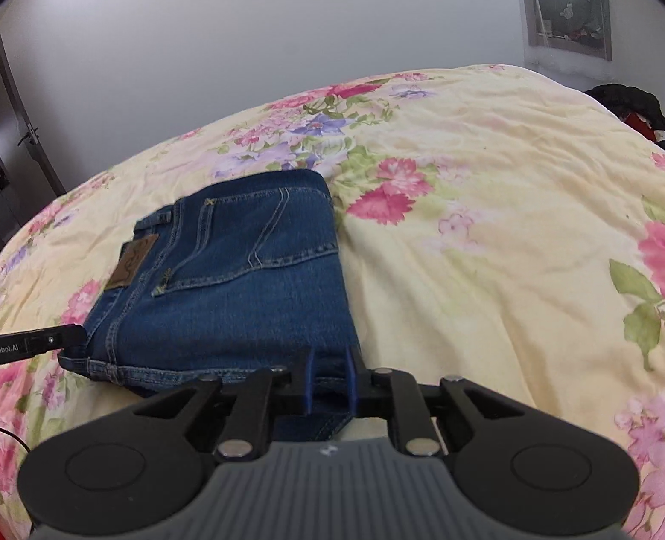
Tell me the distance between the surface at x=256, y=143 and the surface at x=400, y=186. I get 303 mm.
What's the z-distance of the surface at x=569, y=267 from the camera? 202 mm.
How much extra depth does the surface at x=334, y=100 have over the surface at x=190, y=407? 510 mm behind.
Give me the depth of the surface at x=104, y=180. Looks like 701 mm.
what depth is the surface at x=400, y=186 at Approximately 330 mm.
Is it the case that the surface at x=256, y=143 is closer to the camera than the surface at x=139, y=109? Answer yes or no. yes
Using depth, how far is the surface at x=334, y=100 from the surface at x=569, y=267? Roughly 537 mm.
